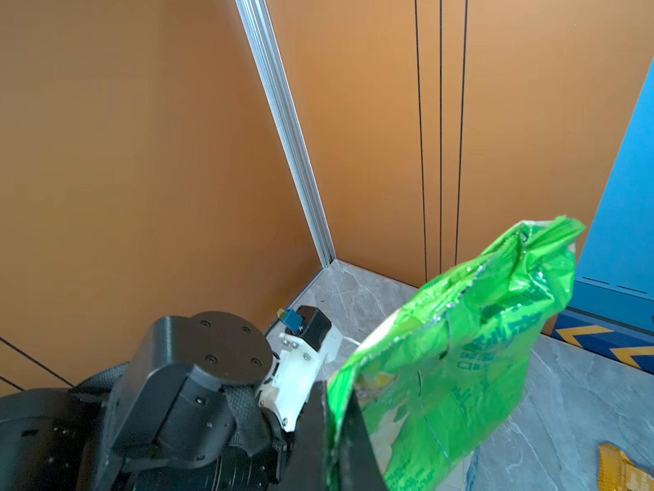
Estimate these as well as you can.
the point at (182, 25) depth value:
495mm
closest to lens, the point at (256, 203) or the point at (73, 377):
the point at (73, 377)
straight-line distance the point at (182, 25) to the point at (344, 34):
294mm
range to the point at (344, 34):
497mm
viewer distance to the point at (387, 110):
531mm
